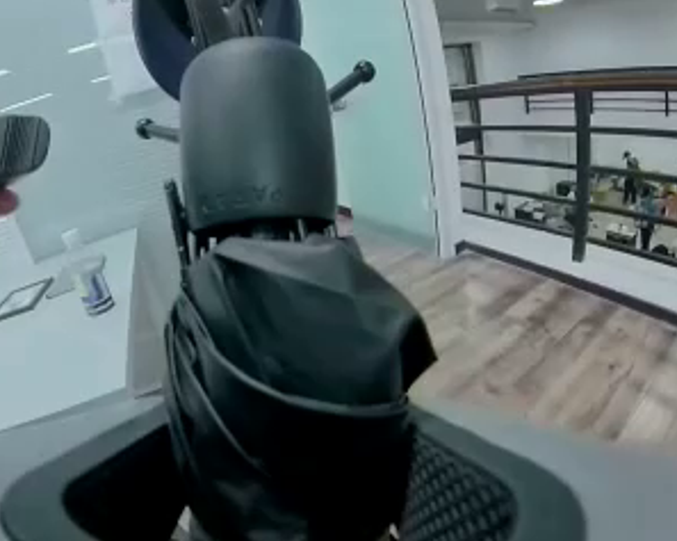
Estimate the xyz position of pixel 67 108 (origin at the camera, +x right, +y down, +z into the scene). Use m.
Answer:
(-0.974, -0.572, 0.916)

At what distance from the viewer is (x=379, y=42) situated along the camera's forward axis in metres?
1.744

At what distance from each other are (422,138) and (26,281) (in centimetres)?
198.7

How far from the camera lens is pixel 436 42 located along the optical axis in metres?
1.618

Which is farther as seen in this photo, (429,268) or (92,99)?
(429,268)

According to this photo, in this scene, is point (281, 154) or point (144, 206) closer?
point (281, 154)

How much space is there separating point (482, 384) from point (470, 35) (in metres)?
5.001

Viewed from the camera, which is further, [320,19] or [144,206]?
[320,19]

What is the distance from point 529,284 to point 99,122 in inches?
83.37

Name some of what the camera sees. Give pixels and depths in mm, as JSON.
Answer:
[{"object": "folded black umbrella", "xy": [288, 336], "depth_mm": 77}]

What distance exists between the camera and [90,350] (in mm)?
481

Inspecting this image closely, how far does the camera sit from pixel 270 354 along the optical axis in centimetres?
7.6

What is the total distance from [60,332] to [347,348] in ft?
2.374

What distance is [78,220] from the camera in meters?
1.072

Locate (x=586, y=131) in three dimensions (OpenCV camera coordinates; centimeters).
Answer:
(115.4, -59.1, 134.0)

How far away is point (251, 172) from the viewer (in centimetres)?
8.6

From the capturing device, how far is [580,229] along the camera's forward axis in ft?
5.184

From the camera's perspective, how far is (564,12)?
3679mm
